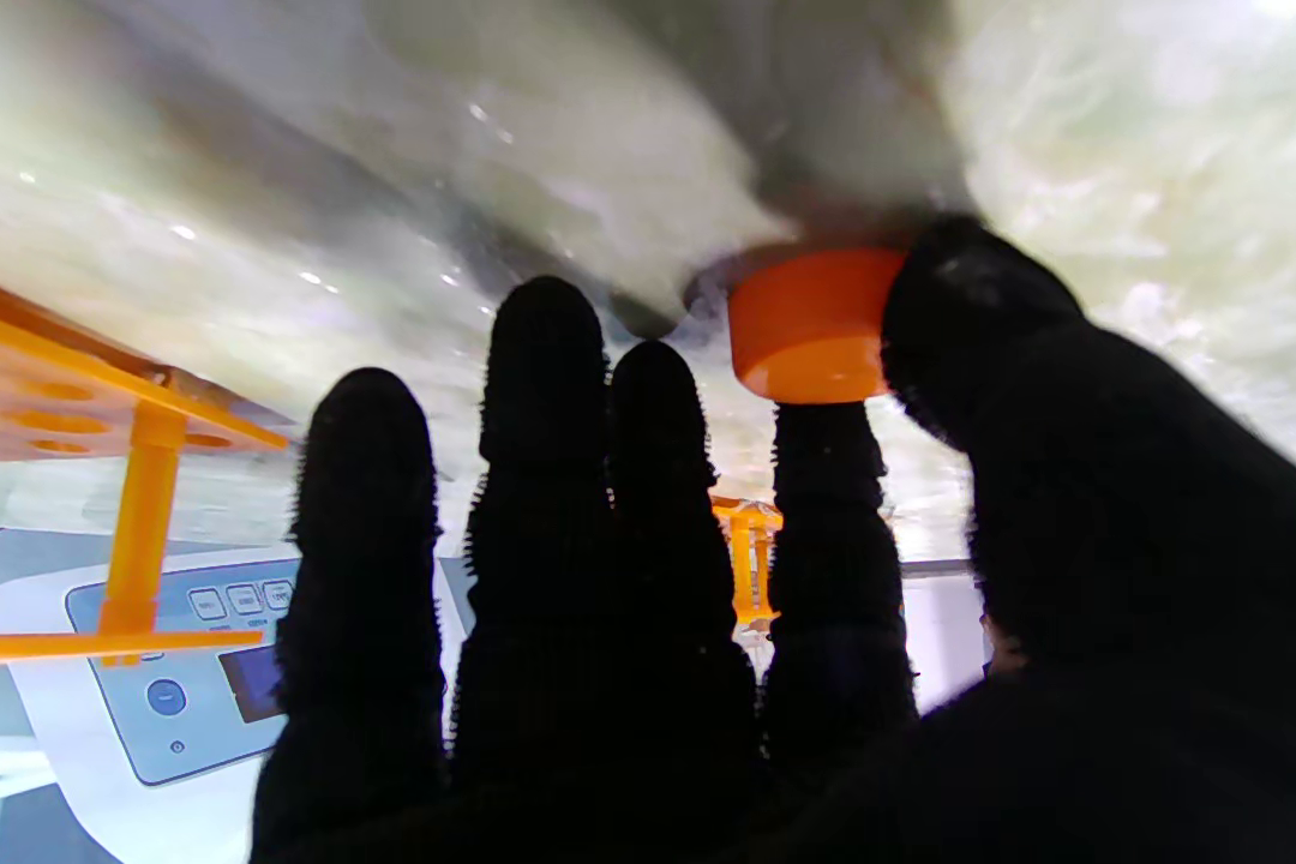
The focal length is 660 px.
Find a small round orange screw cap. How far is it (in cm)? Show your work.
Position in the image: (808, 307)
Edge pixels: (730, 326), (880, 326)
Span in pixels = 880 - 730 = 150 px
True span: about 2.4 cm
Depth = focal length * true span / span in pixels = 660 * 2.4 / 150 = 10.6 cm
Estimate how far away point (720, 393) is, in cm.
15.6
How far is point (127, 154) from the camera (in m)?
0.070
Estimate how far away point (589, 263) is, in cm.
9.5
